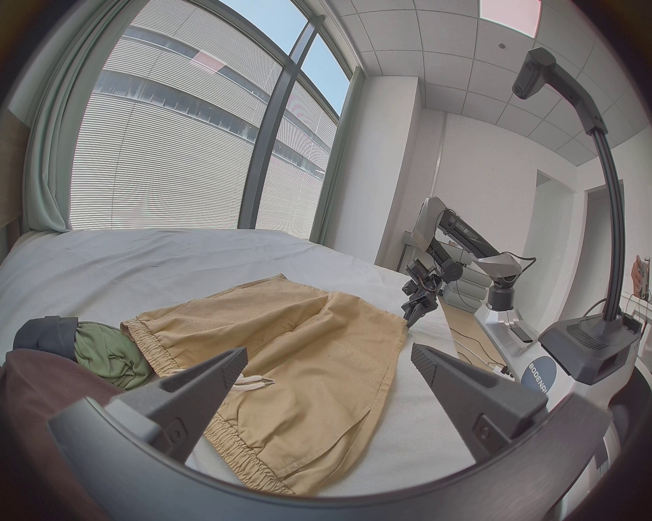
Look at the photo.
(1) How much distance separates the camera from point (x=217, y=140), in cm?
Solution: 100 cm
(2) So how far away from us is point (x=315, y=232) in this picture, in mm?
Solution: 2234 mm
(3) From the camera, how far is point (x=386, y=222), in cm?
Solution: 202 cm
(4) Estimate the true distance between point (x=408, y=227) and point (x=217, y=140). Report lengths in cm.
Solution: 262 cm
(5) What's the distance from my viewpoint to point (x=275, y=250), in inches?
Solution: 37 in
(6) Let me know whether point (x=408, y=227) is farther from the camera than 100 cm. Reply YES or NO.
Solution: YES
